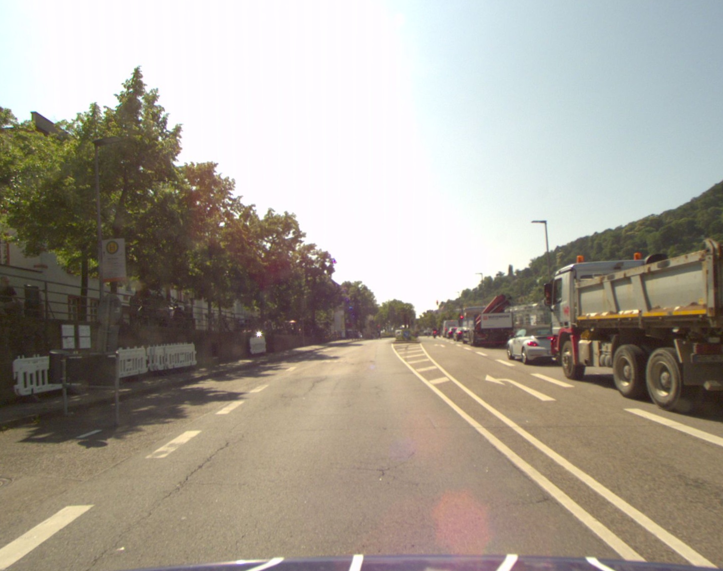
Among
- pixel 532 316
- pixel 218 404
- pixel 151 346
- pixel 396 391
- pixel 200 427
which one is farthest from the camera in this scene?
pixel 532 316

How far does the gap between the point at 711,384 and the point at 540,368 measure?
10167 mm

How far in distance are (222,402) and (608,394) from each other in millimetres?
9105

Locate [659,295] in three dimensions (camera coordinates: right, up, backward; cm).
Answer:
(502, -19, -773)

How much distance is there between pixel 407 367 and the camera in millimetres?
18401

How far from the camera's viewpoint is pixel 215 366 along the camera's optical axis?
19.8 metres

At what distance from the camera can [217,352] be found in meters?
21.1

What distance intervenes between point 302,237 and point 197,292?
8200 millimetres

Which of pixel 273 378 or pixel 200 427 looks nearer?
pixel 200 427

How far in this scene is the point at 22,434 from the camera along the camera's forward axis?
8.03m

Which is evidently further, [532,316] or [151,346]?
[532,316]

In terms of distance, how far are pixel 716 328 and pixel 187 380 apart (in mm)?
13844

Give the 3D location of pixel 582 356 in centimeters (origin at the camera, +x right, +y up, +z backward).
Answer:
(547, -177, -1117)

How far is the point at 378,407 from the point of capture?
944cm

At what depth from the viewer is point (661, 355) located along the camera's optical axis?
873 cm

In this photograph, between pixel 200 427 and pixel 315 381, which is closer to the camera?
pixel 200 427

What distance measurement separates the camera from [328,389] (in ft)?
40.8

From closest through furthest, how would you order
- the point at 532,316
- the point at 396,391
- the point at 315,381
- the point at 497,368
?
the point at 396,391, the point at 315,381, the point at 497,368, the point at 532,316

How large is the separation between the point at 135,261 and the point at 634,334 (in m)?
15.0

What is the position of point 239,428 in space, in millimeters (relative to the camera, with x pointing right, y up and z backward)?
(-2157, -2512, -7785)

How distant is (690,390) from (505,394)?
14.3 ft

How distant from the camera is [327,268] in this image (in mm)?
46932

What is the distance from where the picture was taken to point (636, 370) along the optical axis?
8476 mm
